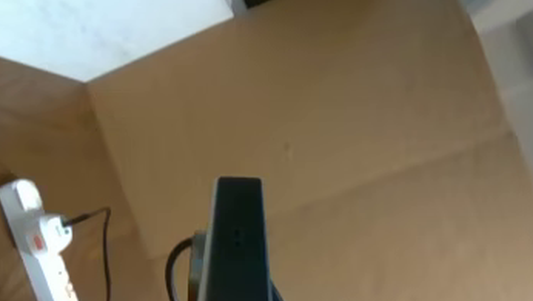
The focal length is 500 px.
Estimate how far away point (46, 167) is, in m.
0.81
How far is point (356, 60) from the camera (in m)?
0.97
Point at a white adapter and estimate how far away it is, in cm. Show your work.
Pixel: (40, 235)
Edge pixels: (23, 262), (68, 245)
Span in the image = sqrt((68 - 23)**2 + (262 - 245)**2) = 48 px
True span ~ 6.1 cm
Distance = focal length * true span / span in the image = 500 * 6.1 / 48 = 63.5 cm
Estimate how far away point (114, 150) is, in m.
1.07
